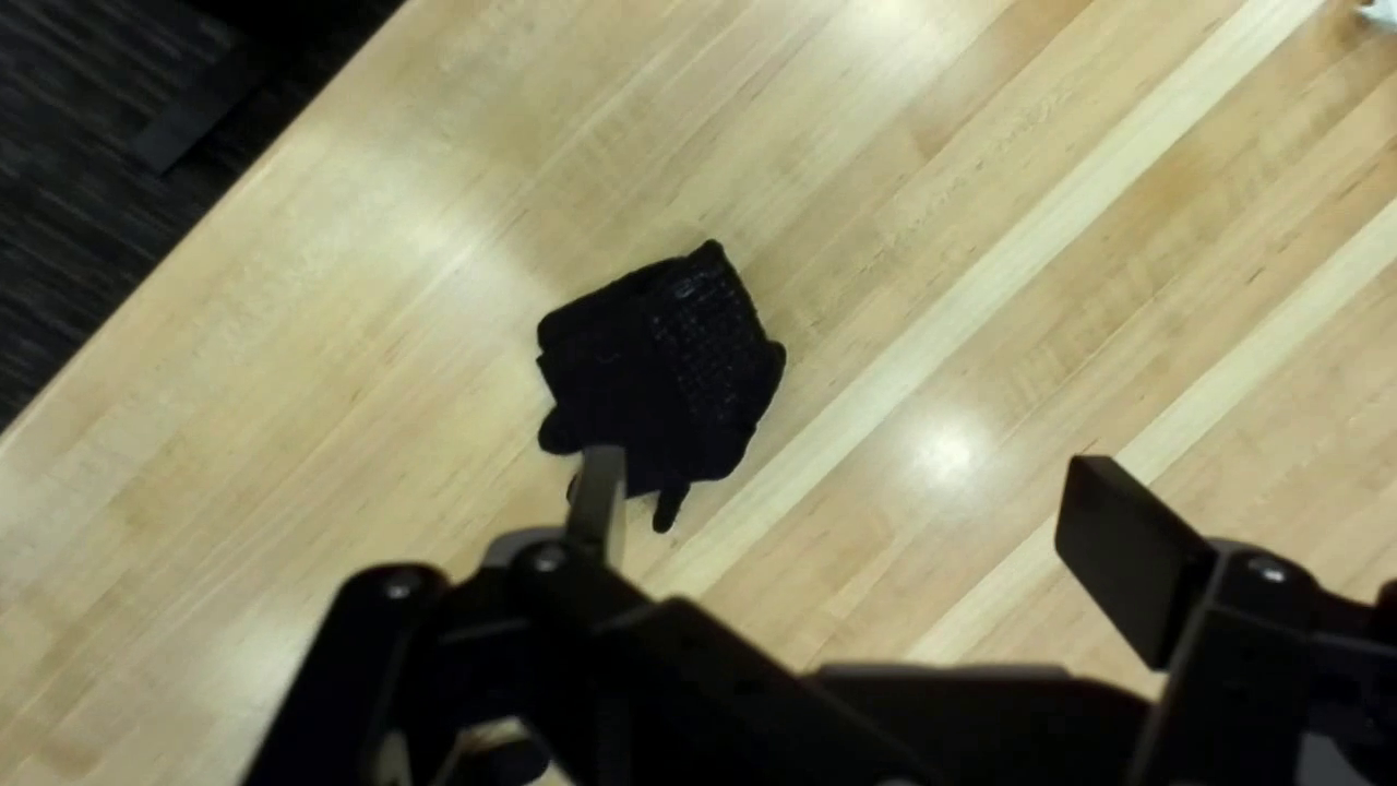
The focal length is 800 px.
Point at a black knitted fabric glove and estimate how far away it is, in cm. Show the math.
Position in the image: (661, 364)
Endpoints: (556, 453), (762, 328)
Size in the image = √((762 - 556)² + (453 - 328)²) = 241 px
Real size ≈ 11.5 cm
Distance from the camera = focal length · real size / size in the image = 800 · 11.5 / 241 = 38.2 cm
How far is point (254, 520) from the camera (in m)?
0.37
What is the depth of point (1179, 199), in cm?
39.2
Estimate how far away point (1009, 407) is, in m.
0.41
